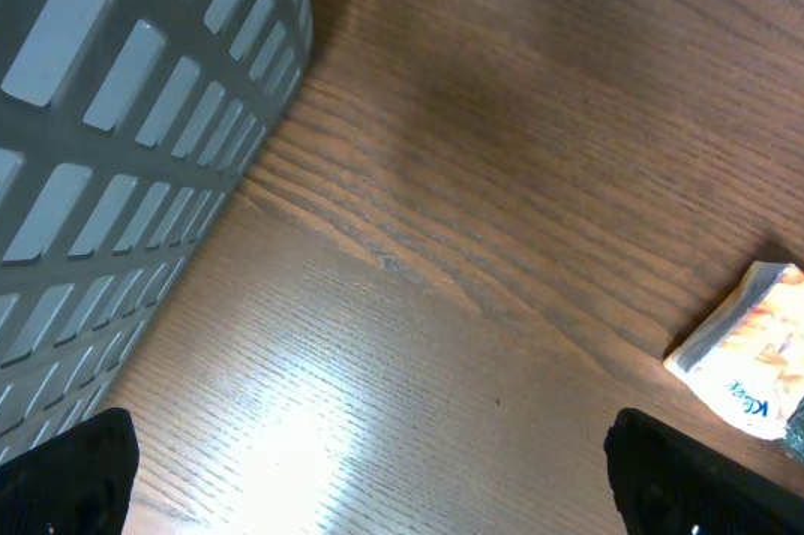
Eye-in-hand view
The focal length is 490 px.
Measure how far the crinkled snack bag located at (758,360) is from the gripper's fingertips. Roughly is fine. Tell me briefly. Estimated at 23 centimetres.
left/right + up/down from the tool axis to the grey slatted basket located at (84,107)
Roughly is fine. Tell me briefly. Approximately 7 centimetres left and 6 centimetres up.
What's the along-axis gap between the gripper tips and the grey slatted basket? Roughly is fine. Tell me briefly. 5 centimetres from the fingertips.
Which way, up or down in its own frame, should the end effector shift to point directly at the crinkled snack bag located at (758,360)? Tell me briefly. Move down.
